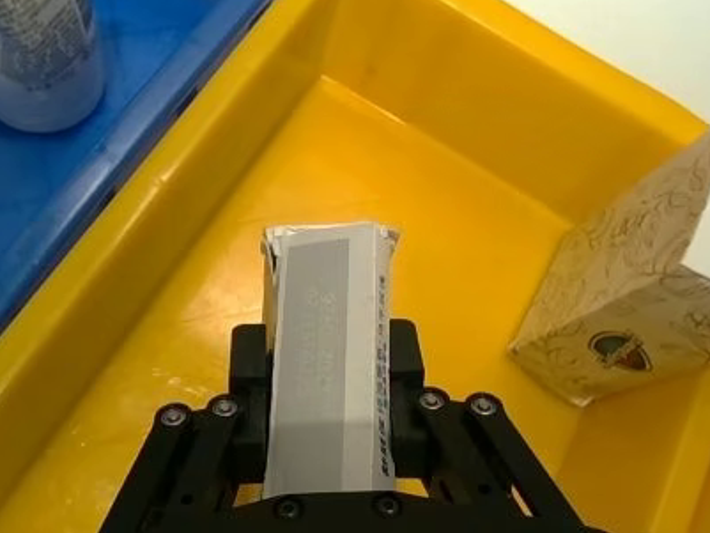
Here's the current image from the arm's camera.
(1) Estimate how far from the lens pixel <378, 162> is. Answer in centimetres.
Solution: 29.3 centimetres.
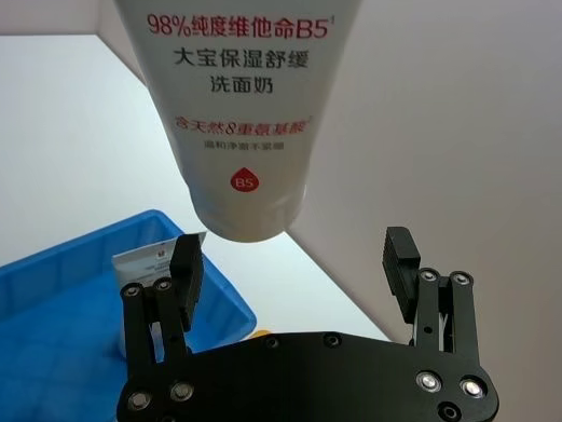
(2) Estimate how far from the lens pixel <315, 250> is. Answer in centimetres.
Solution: 62.4 centimetres.
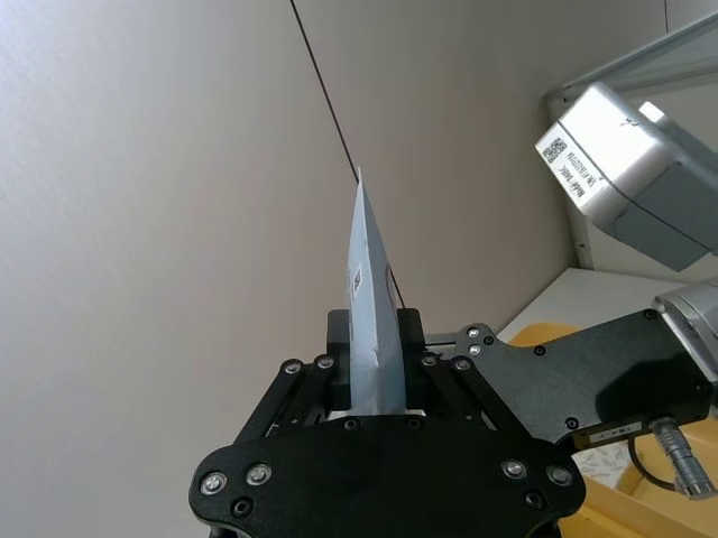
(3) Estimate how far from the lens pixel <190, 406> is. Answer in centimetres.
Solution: 49.2 centimetres.
